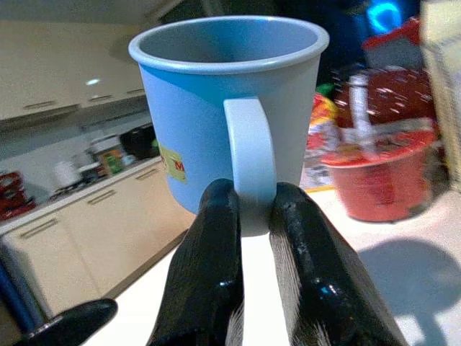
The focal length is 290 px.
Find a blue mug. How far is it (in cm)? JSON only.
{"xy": [228, 101], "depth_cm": 10.1}
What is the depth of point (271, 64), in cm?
9.8
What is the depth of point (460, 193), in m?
0.34
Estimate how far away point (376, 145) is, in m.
0.39
